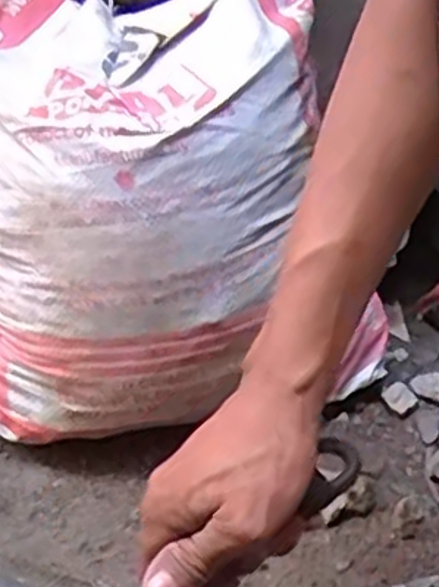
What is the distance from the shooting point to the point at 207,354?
0.639 metres

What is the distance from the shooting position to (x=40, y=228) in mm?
632

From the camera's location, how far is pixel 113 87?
2.216 ft

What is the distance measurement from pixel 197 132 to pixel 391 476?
11.92 inches

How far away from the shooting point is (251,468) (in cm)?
40.0

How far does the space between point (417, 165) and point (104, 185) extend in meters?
0.256

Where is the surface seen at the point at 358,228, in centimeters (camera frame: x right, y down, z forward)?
(6.8, -3.1, 41.9)

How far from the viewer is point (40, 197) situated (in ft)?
2.043

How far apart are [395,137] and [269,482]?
17.5cm

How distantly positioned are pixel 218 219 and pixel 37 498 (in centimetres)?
26.7

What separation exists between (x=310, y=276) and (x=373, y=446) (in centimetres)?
31.7

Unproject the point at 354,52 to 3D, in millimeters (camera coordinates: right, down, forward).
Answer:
(70, -124, 451)

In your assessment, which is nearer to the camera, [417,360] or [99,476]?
[99,476]

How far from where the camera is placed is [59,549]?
25.06 inches

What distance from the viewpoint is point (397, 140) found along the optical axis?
416 millimetres

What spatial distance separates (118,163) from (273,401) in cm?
25.4

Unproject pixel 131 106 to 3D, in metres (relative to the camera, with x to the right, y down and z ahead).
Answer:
(-0.064, -0.137, 0.657)

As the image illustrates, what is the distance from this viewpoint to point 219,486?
39.9cm

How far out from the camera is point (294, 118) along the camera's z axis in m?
0.657
